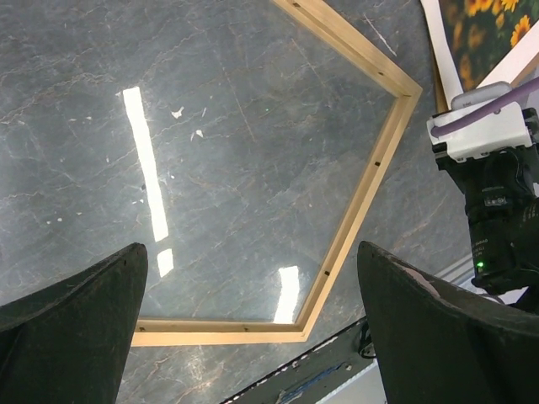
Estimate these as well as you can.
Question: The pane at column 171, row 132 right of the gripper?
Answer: No.

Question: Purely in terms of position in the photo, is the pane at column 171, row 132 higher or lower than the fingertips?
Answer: Higher.

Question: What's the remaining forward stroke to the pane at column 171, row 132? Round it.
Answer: 14cm.

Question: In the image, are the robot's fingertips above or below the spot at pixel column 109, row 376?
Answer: Above.

